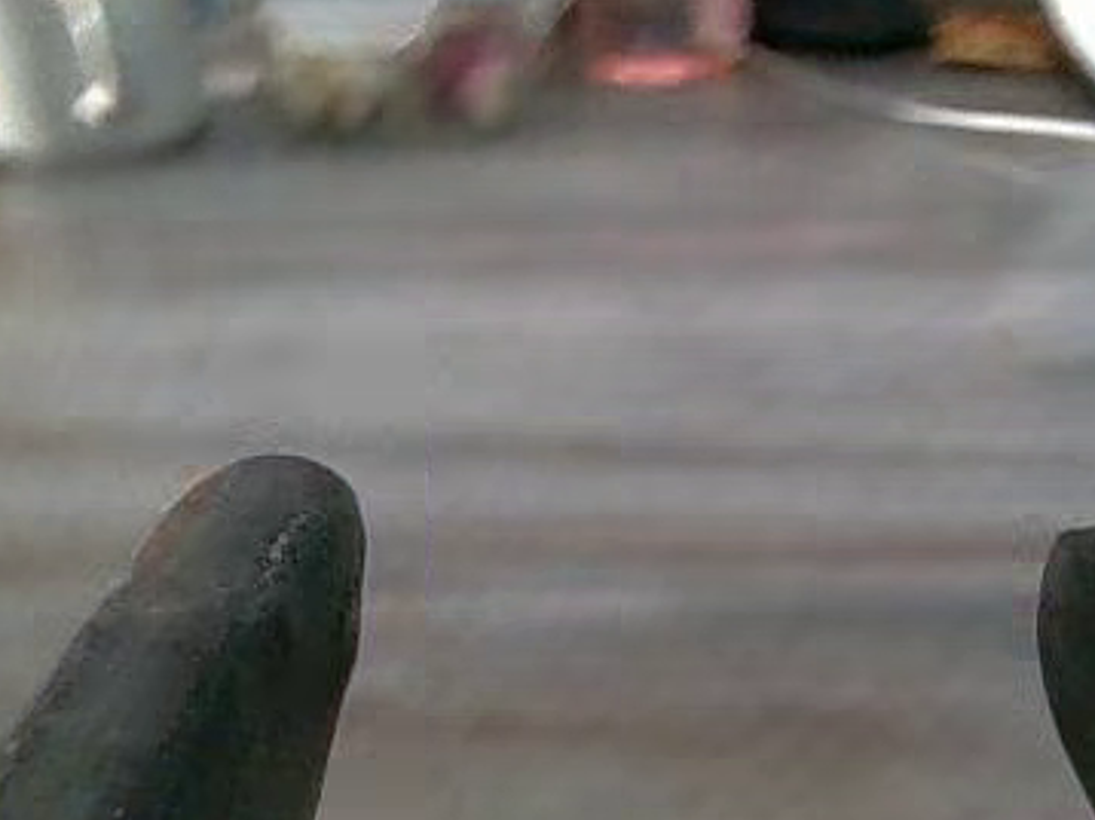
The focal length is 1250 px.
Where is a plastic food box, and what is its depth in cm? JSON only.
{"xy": [399, 13], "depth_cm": 41.9}
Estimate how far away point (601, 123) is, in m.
0.456
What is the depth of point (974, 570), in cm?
21.1
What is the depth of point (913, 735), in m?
0.176
